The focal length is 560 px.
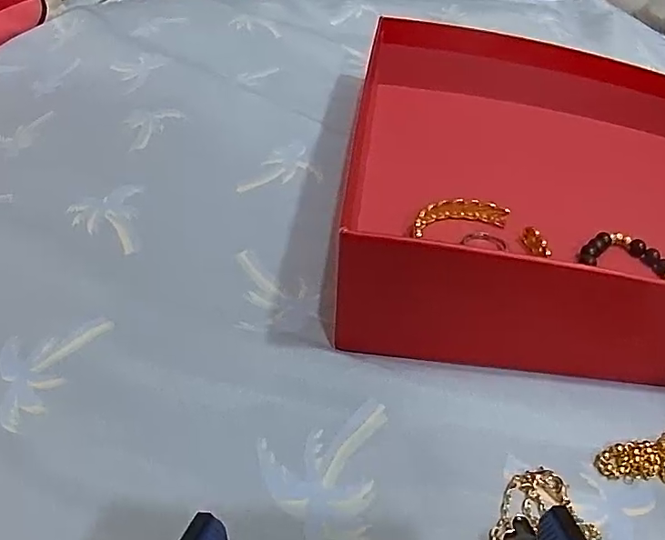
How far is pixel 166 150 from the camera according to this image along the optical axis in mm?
288

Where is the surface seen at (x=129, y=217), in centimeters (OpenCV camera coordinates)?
(-9.1, -2.6, 24.1)

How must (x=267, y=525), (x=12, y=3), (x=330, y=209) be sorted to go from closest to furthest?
1. (x=267, y=525)
2. (x=330, y=209)
3. (x=12, y=3)

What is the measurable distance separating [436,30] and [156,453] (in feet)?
0.98

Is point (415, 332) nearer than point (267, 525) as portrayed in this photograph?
No

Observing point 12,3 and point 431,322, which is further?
point 12,3

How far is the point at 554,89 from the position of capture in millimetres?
343

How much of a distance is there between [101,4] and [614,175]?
492 millimetres

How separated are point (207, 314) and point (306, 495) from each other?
3.09 inches

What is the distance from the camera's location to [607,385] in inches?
6.99

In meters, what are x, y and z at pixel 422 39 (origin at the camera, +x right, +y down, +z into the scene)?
(0.054, -0.151, 0.337)

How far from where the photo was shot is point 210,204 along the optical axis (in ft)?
0.82

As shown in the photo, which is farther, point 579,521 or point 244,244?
point 244,244

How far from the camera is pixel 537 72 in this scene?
1.110 ft

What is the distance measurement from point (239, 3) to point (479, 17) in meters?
0.21

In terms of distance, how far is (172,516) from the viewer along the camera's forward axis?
0.14 metres

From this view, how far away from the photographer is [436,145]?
0.979ft

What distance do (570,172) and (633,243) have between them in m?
0.07

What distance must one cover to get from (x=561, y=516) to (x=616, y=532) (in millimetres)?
58

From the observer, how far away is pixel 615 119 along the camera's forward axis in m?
0.35

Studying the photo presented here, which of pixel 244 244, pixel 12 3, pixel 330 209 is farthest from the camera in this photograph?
pixel 12 3

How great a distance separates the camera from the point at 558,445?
0.519 feet

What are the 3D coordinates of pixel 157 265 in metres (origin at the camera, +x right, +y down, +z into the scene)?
(-0.069, -0.003, 0.216)
